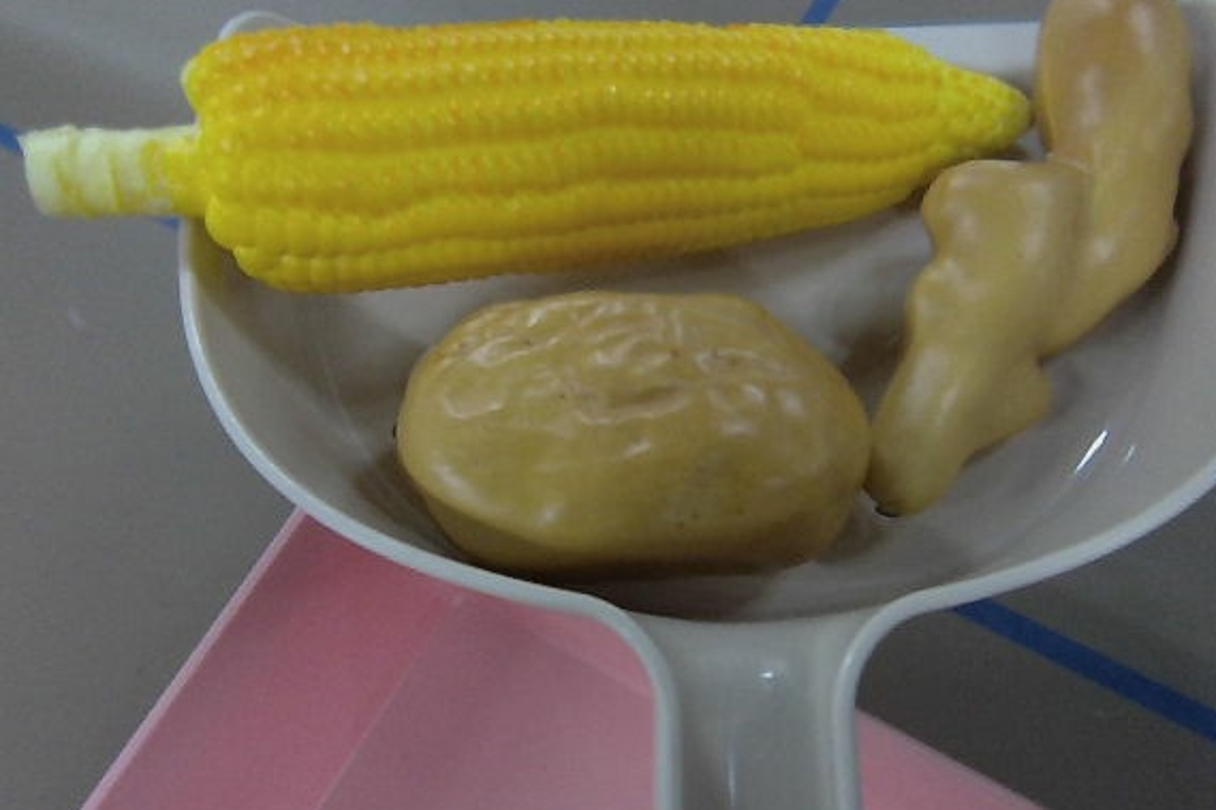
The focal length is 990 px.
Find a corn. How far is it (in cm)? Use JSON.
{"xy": [357, 157], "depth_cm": 17.3}
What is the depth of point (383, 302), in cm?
21.1
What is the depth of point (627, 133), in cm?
18.5
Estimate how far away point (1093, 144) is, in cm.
20.9
